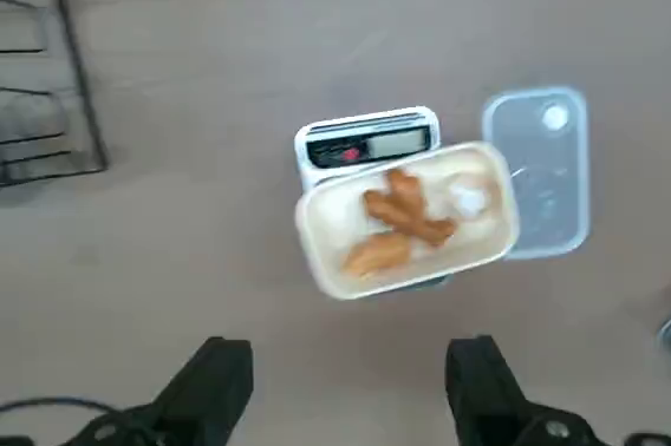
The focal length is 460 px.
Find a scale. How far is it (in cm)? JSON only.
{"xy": [365, 139], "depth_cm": 48.7}
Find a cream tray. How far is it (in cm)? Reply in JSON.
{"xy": [325, 227], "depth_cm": 47.0}
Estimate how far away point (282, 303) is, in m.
0.552
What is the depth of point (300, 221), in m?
0.427
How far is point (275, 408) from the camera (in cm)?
58.8
